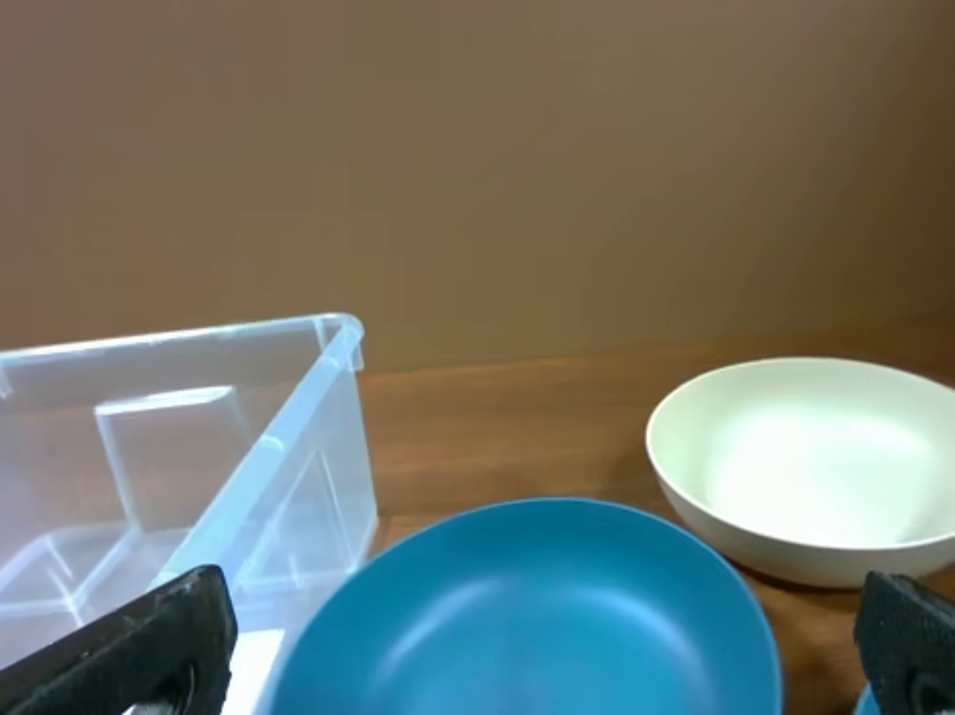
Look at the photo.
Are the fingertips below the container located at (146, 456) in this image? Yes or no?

yes

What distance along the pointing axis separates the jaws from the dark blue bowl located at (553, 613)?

177 mm

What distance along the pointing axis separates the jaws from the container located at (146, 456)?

285 mm

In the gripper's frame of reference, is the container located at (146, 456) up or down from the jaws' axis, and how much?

161 mm down

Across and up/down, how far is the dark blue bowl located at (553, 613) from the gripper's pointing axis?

6 mm to the left / 184 mm down

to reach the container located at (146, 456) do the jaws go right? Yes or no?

no

